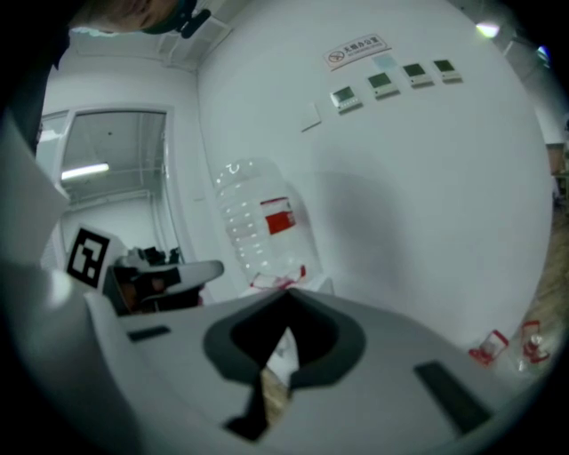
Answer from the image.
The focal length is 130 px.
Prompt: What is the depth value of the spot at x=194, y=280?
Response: around 133 mm

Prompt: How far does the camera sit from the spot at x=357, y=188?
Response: around 395 mm

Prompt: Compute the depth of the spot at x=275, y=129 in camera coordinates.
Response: around 524 mm

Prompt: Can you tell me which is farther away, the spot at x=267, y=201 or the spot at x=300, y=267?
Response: the spot at x=300, y=267

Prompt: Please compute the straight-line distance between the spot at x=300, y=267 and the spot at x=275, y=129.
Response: around 594 mm

